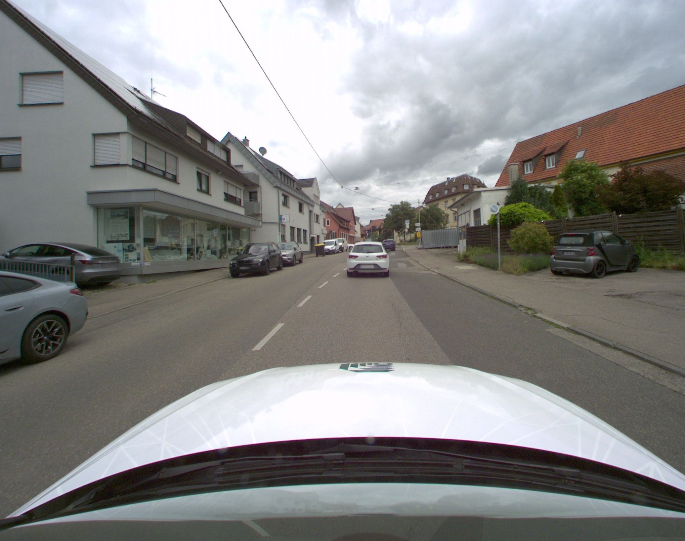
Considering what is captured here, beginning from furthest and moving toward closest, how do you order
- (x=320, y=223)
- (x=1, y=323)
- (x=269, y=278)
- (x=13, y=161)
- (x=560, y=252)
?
(x=320, y=223) → (x=13, y=161) → (x=269, y=278) → (x=560, y=252) → (x=1, y=323)

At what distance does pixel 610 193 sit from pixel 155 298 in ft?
57.1

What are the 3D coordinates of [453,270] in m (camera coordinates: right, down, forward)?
(4.95, -0.01, 14.26)

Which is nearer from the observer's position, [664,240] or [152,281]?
[664,240]

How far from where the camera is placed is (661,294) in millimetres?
7018

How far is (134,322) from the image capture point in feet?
24.3

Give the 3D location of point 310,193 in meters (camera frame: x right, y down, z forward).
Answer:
(-4.40, -10.73, 45.26)

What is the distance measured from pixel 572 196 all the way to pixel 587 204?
107cm

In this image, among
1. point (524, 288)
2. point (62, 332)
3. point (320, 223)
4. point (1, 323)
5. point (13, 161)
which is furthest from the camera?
point (320, 223)

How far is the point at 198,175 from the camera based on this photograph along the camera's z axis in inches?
831

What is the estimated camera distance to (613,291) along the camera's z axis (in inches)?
305

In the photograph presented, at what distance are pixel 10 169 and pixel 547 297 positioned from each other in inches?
815

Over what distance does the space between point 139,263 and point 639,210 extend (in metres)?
20.0

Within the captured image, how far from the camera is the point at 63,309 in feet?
18.0

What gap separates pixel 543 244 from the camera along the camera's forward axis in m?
13.4

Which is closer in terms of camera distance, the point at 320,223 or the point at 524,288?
the point at 524,288

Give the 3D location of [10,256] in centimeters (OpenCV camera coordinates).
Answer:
(-1175, -57, 1234)

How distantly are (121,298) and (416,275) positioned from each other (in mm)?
10591

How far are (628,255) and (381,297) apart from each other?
8.81 m

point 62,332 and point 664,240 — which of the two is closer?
point 62,332

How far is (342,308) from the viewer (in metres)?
7.31

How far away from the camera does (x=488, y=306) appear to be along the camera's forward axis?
7.26m

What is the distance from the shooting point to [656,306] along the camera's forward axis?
6.10m
